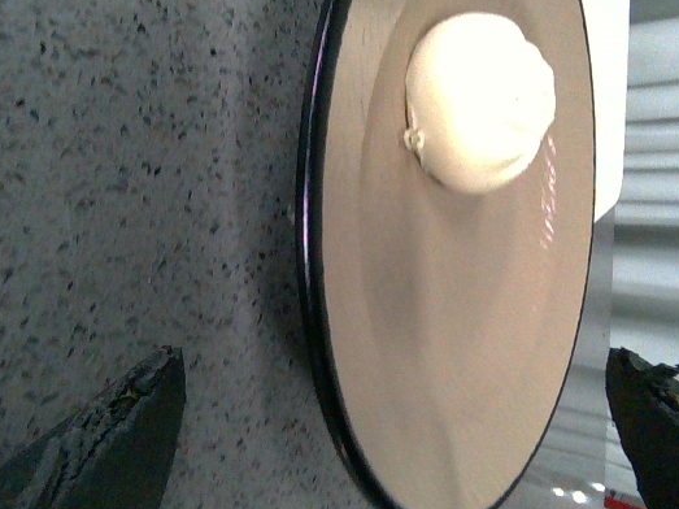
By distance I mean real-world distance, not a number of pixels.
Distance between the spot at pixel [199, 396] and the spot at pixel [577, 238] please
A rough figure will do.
I'd say 20 cm.
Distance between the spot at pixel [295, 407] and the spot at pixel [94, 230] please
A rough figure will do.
I'd say 9 cm.
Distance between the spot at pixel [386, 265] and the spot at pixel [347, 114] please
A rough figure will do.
I'd say 7 cm.
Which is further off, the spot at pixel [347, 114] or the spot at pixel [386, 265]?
That would be the spot at pixel [386, 265].
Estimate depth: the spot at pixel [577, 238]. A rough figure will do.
It's roughly 26 cm from the lens.
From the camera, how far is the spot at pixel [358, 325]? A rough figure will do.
Looks like 12 cm.
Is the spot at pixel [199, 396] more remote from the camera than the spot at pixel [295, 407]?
no
